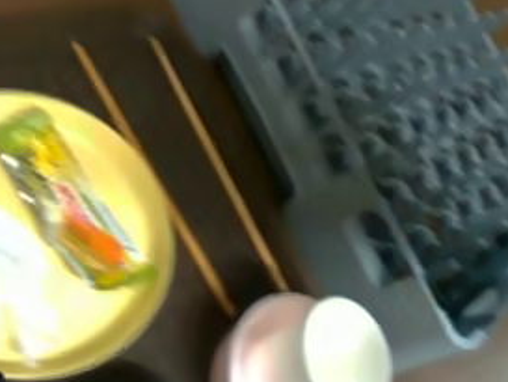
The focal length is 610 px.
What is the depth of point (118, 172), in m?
0.436
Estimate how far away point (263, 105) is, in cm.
51.2
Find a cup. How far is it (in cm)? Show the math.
Position in the image: (343, 354)
Edge pixels: (250, 357), (391, 357)
Size in pixels = 391 - 250 = 141 px
True size: about 10.0 cm
Distance from the camera = focal length * true size / size in pixels = 610 * 10.0 / 141 = 43.3 cm
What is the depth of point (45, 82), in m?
0.438
